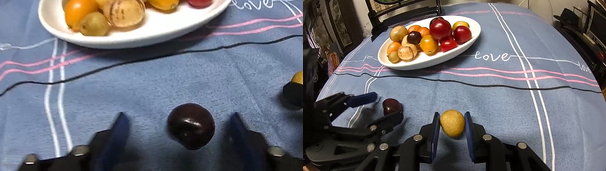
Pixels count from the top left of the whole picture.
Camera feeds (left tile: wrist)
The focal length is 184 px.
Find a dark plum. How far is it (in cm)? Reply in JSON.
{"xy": [190, 130], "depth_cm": 10.9}
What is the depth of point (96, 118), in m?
0.12
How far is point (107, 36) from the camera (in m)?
0.17
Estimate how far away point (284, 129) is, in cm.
12.6
